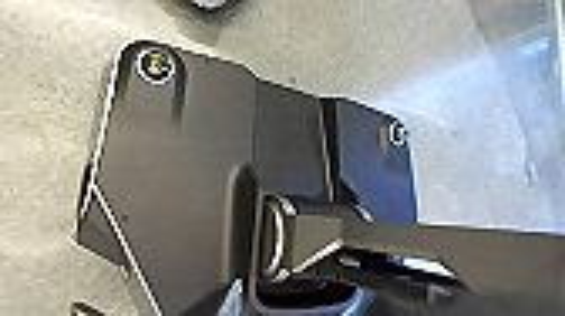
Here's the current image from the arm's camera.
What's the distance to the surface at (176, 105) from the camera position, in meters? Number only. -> 0.483
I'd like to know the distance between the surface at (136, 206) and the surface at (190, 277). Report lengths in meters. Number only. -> 0.125
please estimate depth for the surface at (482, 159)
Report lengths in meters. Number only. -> 1.487
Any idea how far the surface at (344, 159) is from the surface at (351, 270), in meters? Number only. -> 0.306
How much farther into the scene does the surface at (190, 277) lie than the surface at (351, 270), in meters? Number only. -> 0.069
